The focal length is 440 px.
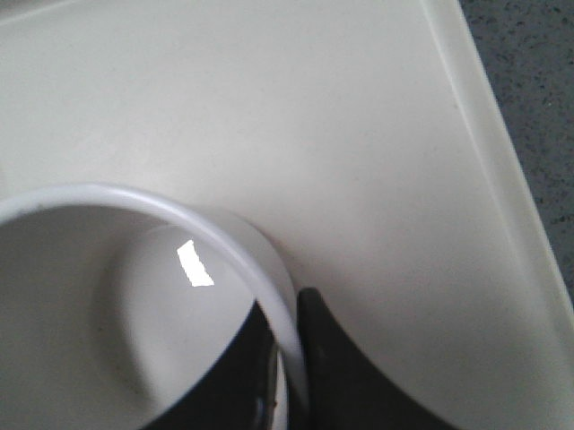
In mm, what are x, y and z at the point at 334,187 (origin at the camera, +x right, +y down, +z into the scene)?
(21, -7, 185)

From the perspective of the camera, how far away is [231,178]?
18.5 cm

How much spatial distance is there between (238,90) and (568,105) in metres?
0.141

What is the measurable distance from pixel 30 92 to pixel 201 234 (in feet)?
0.466

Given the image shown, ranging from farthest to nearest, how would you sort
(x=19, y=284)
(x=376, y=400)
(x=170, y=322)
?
(x=170, y=322)
(x=19, y=284)
(x=376, y=400)

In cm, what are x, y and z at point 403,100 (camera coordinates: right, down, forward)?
(5.0, -4.4, 18.8)

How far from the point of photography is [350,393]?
0.070 metres

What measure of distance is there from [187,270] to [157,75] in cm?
8.3

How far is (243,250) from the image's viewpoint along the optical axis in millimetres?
92

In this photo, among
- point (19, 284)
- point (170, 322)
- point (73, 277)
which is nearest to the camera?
point (19, 284)

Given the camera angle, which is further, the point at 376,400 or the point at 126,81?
the point at 126,81

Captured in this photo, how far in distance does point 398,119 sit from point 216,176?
80 mm

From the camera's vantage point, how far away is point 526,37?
0.192 m

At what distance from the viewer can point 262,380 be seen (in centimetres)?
7.6

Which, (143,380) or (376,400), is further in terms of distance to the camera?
(143,380)

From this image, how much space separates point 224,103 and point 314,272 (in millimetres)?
81

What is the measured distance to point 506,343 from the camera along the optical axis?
182 millimetres

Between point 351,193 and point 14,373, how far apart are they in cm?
13.2

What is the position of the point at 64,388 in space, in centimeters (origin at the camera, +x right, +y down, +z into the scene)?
(-7.1, 5.9, 14.3)

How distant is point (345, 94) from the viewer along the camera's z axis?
0.188 m

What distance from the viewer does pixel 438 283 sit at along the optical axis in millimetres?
183

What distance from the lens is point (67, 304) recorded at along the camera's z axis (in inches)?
6.03

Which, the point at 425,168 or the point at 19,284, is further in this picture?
the point at 425,168
